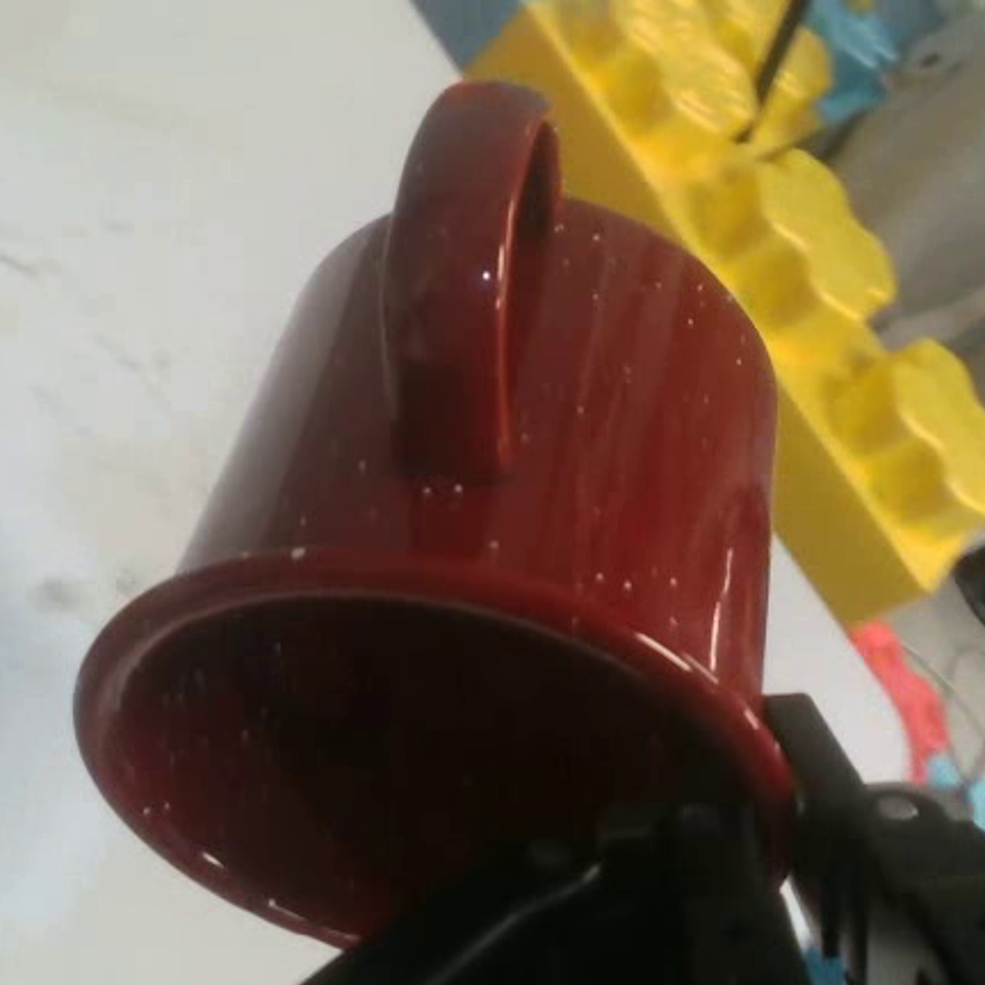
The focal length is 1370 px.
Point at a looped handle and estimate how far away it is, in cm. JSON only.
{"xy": [482, 172], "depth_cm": 14.1}
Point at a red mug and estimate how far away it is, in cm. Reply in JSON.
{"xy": [386, 548], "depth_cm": 14.0}
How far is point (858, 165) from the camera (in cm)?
115.2
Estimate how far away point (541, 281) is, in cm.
17.2
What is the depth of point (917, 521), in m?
0.85
